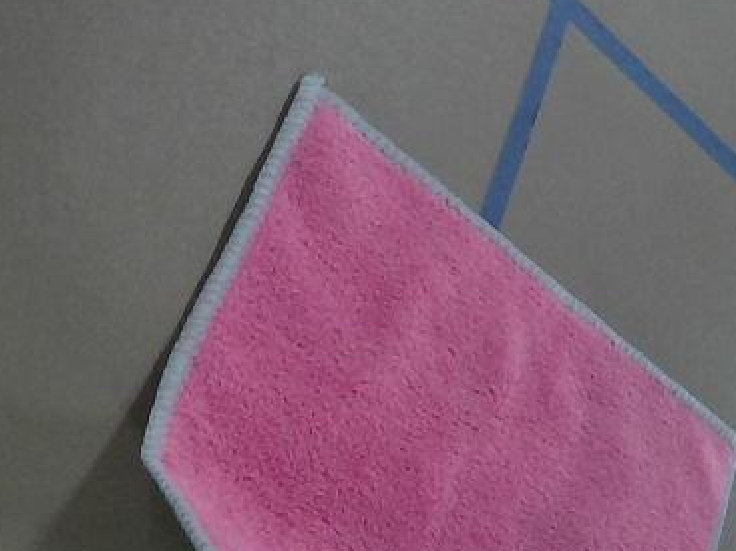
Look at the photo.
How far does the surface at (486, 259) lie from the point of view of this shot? 12.2 inches
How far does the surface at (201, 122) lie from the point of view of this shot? 10.1 inches
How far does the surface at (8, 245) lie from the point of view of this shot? 8.7 inches
